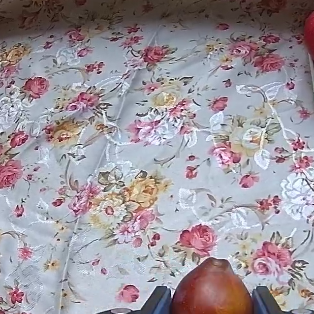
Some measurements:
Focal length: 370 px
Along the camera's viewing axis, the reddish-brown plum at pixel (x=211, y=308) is 12 cm out.
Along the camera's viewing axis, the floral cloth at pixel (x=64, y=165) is 28 cm out.
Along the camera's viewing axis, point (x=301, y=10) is 34 cm out.
